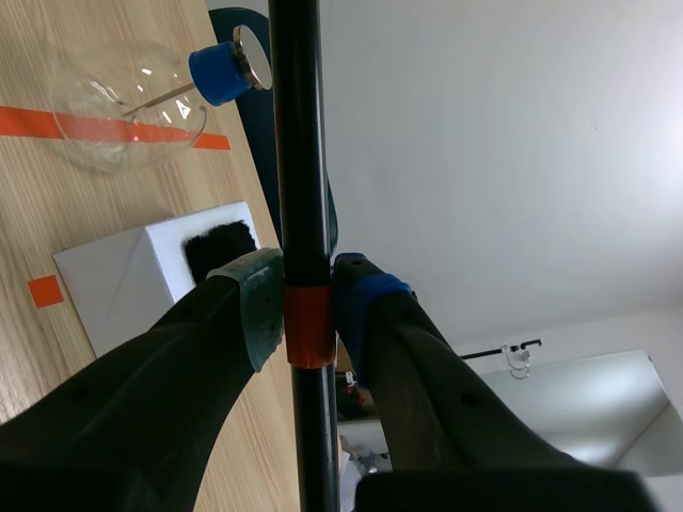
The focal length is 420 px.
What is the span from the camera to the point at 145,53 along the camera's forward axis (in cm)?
29.8

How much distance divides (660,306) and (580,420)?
74.4 centimetres

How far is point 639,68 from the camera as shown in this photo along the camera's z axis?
1.23 metres

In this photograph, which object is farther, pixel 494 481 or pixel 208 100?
pixel 208 100

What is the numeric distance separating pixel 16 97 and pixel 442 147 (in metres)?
1.30

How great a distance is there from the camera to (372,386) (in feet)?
0.32

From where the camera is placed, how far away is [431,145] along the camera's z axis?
1429mm

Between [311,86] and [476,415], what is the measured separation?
8.1cm

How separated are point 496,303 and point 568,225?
58.4cm

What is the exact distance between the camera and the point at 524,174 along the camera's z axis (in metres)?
1.52

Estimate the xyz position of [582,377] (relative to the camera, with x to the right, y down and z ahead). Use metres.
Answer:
(1.271, 0.671, 2.248)

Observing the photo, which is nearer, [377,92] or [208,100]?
[208,100]

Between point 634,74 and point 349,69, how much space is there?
0.86 m

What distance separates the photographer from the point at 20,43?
29.3 cm

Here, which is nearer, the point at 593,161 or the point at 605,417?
the point at 593,161

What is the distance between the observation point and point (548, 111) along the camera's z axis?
133.4 centimetres

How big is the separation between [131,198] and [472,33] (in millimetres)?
1126

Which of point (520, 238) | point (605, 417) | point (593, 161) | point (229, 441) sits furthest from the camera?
point (605, 417)

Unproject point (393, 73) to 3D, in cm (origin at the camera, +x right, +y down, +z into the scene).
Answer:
(13.5, -54.3, 124.9)

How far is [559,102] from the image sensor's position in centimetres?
131.3

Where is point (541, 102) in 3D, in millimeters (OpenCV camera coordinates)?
(614, -480, 1315)

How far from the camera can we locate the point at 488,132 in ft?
4.57

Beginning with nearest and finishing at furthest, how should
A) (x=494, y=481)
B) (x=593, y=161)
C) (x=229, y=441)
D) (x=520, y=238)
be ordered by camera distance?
1. (x=494, y=481)
2. (x=229, y=441)
3. (x=593, y=161)
4. (x=520, y=238)
